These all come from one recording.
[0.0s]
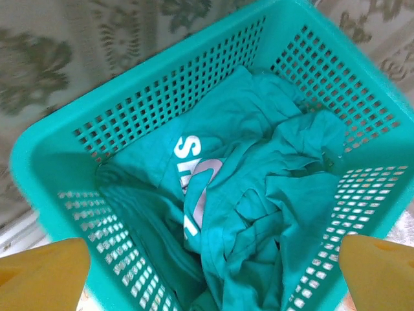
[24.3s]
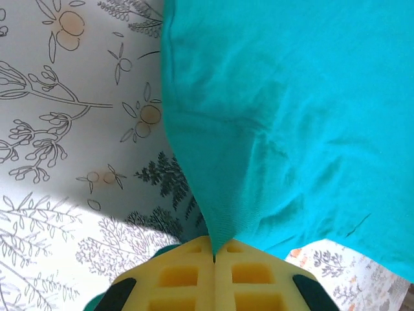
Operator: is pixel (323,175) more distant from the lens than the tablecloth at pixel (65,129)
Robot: Yes
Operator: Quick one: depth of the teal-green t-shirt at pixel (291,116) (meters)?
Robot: 0.210
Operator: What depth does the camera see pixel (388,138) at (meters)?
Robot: 0.286
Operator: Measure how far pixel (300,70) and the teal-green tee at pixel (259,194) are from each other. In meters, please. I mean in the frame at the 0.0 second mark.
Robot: 0.186
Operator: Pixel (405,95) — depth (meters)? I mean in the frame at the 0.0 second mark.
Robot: 0.317
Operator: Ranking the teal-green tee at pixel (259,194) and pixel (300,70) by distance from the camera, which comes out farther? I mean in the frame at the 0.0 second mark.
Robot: pixel (300,70)
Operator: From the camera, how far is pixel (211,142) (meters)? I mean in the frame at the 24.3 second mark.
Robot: 0.165
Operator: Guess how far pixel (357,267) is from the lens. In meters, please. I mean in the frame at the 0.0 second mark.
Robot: 0.084
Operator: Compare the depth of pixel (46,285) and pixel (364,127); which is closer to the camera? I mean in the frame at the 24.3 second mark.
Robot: pixel (46,285)
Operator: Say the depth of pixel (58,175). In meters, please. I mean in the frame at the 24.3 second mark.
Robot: 0.129
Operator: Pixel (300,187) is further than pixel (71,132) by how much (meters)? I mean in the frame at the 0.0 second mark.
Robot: 0.093
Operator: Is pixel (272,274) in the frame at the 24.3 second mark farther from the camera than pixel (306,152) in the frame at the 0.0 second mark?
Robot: No
